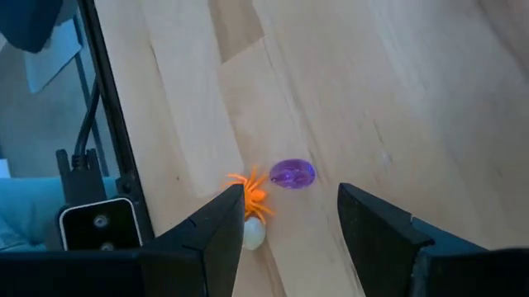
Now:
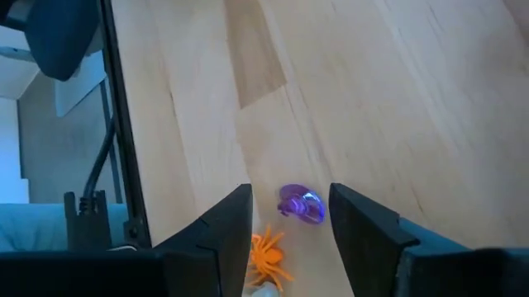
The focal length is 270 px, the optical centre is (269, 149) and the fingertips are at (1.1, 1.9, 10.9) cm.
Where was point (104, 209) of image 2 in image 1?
[96, 167]
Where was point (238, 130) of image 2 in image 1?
[221, 84]
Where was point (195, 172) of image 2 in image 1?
[182, 126]
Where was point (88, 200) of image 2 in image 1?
[79, 157]
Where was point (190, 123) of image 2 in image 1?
[174, 79]
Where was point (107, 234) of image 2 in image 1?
[102, 189]
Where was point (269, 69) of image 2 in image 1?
[247, 19]
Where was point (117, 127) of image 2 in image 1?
[101, 89]
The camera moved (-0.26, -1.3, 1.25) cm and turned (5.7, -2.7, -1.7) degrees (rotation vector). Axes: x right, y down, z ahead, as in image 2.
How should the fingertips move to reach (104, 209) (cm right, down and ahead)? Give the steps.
In image 1: (96, 167)
Lens distortion: small
Without the rotation = (96, 167) rotated by (-5.7, 2.7, 1.7) degrees = (111, 188)
Shift in y = 188 − 209 = -21 px
Pixels from centre = 188 − 149 = 39 px
Depth = (focal length × move down − pixels from centre × move ahead) / shift = (270 × (-1.3) − 39 × 1.25) / (-21) = (-351 − 48.75) / (-21) = -399.75 / (-21) = 19.0 cm
Right of the camera ≈ -11.8 cm
Down from the camera ≈ 4.3 cm
From the fingertips = (right, down, depth) − fingertips = (-11.8, 4.3, 19.0) − (1.1, 1.9, 10.9) = (-12.9, 2.4, 8.1) cm
Would closing now pinch that exact spot? no
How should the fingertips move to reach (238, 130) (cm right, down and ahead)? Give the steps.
In image 1: (221, 84)
Lens distortion: small
Without the rotation = (221, 84) rotated by (-5.7, 2.7, 1.7) degrees = (236, 111)
Shift in y = 111 − 130 = -19 px
Pixels from centre = 111 − 149 = -38 px
Depth = (focal length × move down − pixels from centre × move ahead) / shift = (270 × (-1.3) − (-38) × 1.25) / (-19) = (-351 − (-47.5)) / (-19) = -303.5 / (-19) = 16.0 cm
Right of the camera = (x − centre x) × depth / focal length = (238 − 269) × 16.0 / 270 = -1.8 cm
Down from the camera = (y − centre y) × depth / focal length = (130 − 149) × 16.0 / 270 = -1.1 cm
From the fingertips = (right, down, depth) − fingertips = (-1.8, -1.1, 16.0) − (1.1, 1.9, 10.9) = (-2.9, -3.0, 5.1) cm
Would closing now pinch that exact spot? no
